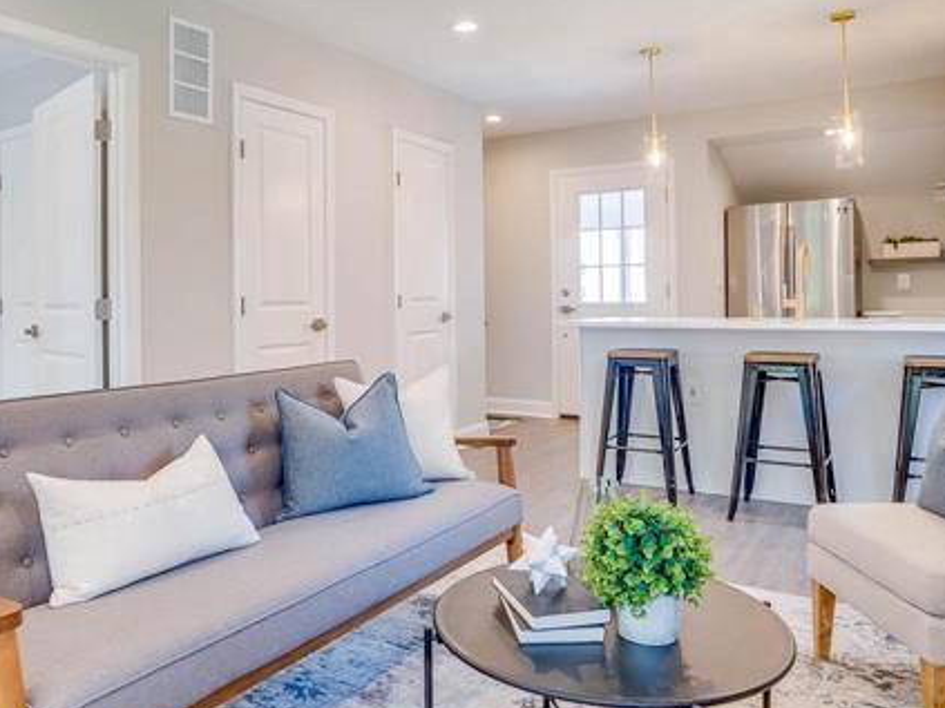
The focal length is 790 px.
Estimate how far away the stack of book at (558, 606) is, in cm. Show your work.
Opposite edges: (499, 599), (611, 614)
True size: about 22.6 cm
Apparent size = sqrt((611 - 499)^2 + (614 - 599)^2) = 113 px
Depth = focal length * true size / apparent size = 790 * 22.6 / 113 = 158.0 cm
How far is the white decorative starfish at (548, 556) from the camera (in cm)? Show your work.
Opposite edges: (556, 531), (533, 591)
True size: about 14.1 cm
Apparent size = sqrt((556 - 533)^2 + (591 - 531)^2) = 64 px
Depth = focal length * true size / apparent size = 790 * 14.1 / 64 = 174.0 cm
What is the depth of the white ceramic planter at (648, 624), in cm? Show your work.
Opposite edges: (615, 617), (682, 617)
True size: about 13.2 cm
Apparent size = 682 - 615 = 67 px
Depth = focal length * true size / apparent size = 790 * 13.2 / 67 = 155.6 cm
